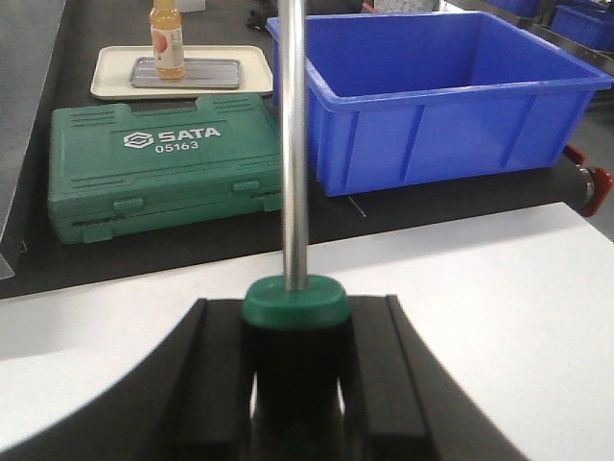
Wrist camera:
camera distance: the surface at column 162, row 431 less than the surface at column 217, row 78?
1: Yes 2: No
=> 1
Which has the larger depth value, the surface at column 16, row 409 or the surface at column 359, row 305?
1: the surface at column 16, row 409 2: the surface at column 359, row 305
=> 1
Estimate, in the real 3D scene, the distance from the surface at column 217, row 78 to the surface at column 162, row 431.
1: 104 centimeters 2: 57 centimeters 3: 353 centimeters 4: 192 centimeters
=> 1
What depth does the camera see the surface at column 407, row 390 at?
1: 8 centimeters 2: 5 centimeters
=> 1
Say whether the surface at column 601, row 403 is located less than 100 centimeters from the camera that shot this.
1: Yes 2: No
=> 1
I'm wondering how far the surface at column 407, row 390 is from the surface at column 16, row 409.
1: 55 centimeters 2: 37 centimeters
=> 1
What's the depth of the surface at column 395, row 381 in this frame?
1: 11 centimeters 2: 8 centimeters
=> 2
